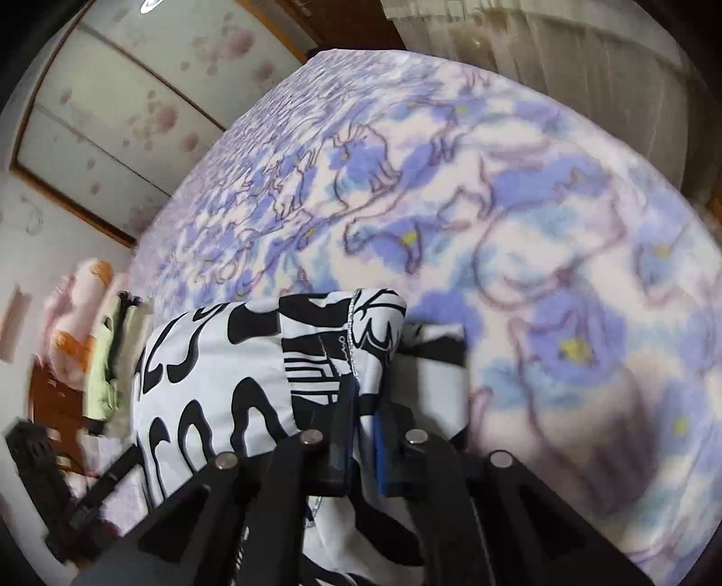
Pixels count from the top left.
Q: For this image, is the point at column 434, row 474 less than 3.1 centimetres away from the camera? Write 1 for yes and 0 for no.
A: 0
Q: which of the point at column 418, row 475 and the point at column 321, row 77 does the camera see from farther away
A: point at column 321, row 77
Q: What distance separates the point at column 365, row 421 from the camera, in centimetres?
A: 9.7
Q: Estimate the distance from the camera to the point at column 203, row 249. Give it in centimetres.
A: 39.1
Q: how far is it the point at column 203, row 249 to the point at column 191, row 112
Give it in centimetres.
A: 169.6
Q: The point at column 191, row 112 or the point at column 177, row 416, farther from camera?
A: point at column 191, row 112
